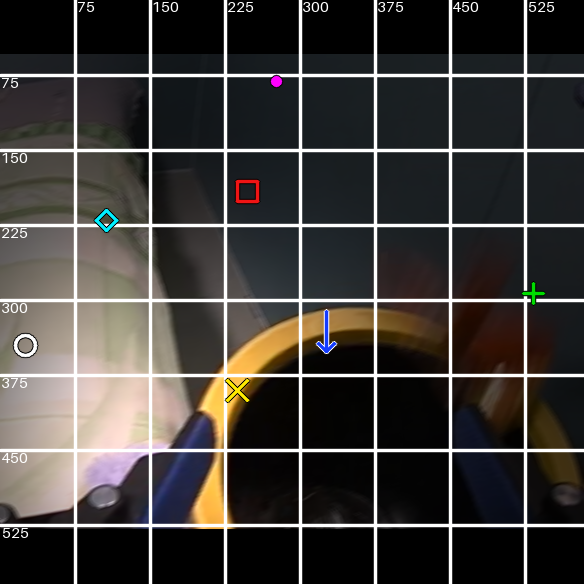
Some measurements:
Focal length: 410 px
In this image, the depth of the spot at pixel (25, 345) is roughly two hundred sixty-four millimetres.
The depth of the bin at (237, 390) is two hundred forty-eight millimetres.
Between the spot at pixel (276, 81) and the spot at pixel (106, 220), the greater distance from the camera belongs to the spot at pixel (276, 81).
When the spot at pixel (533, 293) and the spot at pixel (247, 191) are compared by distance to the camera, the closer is the spot at pixel (533, 293).
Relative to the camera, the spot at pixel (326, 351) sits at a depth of three hundred thirteen millimetres.
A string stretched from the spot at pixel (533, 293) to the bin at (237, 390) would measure two hundred ninety-one millimetres.
